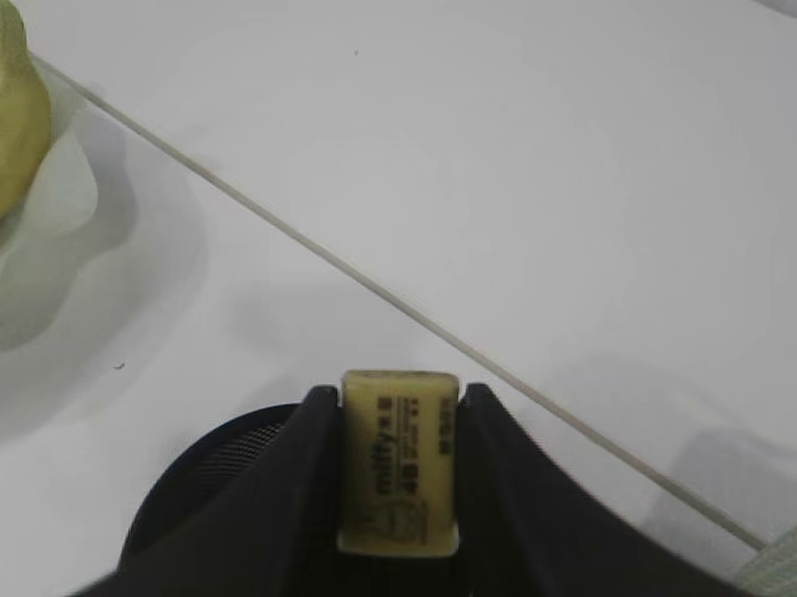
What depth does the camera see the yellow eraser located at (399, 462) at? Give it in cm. 11.0 centimetres
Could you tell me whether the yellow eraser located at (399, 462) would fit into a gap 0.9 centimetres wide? nope
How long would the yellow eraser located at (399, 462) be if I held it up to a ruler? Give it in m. 0.033 metres
